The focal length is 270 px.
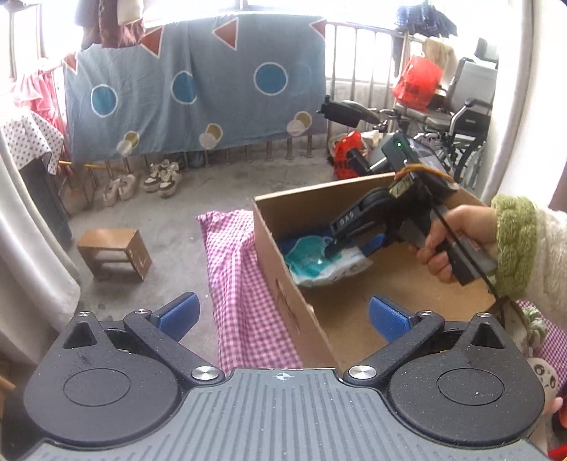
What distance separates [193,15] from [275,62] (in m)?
0.589

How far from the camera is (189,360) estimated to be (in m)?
0.063

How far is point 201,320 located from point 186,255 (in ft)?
1.099

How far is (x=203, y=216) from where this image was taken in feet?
1.636

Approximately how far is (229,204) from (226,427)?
1.352m

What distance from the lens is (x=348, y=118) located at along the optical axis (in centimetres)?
117.9

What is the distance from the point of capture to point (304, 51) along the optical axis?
1.291 metres

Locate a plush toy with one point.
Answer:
(542,376)

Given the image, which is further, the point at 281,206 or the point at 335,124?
the point at 335,124

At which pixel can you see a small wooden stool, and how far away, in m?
(113, 252), 0.912 m

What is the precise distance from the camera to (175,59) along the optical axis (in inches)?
45.95

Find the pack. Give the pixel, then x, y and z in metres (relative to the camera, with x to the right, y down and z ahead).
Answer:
(308, 262), at (0.033, 0.039, 0.349)

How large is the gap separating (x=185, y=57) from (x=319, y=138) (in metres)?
1.030

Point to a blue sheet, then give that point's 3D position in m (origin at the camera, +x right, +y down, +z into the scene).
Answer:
(195, 89), at (-0.509, -0.829, 1.309)

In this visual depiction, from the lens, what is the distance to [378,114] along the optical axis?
51.24 inches

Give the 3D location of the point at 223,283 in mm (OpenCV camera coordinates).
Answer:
(-79, 66, 339)

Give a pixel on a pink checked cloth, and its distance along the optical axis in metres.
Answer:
(234,277), 0.348 metres

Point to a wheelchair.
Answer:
(457, 117)

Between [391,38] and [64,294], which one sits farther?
[391,38]

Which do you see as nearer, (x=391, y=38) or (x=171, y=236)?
(x=171, y=236)

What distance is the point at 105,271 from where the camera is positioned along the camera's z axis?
0.968 m

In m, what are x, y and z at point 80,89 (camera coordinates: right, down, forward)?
(-1.233, -0.867, 1.072)

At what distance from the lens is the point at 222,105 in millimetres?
1410
